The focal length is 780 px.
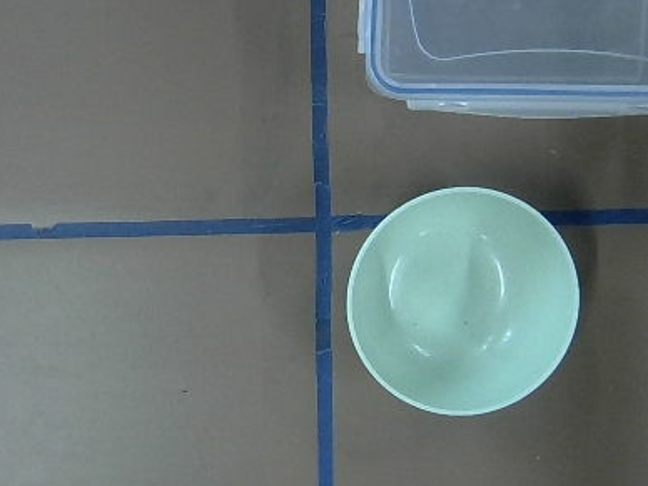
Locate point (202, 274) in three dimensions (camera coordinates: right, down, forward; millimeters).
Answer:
(-79, 21, 503)

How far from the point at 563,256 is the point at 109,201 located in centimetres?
28.0

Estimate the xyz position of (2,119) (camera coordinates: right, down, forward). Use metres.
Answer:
(-0.207, -0.080, 0.484)

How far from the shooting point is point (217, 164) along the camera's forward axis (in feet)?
1.634

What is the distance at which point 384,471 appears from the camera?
52.3 centimetres

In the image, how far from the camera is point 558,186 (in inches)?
20.30

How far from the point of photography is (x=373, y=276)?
49.0 cm

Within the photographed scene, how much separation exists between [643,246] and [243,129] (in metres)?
0.269

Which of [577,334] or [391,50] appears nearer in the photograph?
[391,50]

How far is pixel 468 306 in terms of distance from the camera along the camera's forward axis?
512 mm

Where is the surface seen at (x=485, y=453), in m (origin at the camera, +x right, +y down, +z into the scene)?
(0.106, 0.140, 0.527)

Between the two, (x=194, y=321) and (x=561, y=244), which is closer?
(x=561, y=244)

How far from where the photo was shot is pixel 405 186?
1.668 ft

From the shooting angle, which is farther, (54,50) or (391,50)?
(54,50)

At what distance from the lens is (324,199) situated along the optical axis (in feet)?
1.658

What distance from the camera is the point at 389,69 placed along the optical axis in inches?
17.27

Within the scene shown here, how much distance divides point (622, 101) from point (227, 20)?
0.776 feet

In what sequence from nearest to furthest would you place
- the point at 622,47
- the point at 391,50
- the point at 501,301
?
the point at 391,50 < the point at 622,47 < the point at 501,301

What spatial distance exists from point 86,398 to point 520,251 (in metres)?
0.295

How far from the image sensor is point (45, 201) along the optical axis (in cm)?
49.1

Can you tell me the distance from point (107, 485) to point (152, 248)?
16.4cm

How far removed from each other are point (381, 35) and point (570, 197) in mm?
174

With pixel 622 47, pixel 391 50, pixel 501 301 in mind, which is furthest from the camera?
pixel 501 301
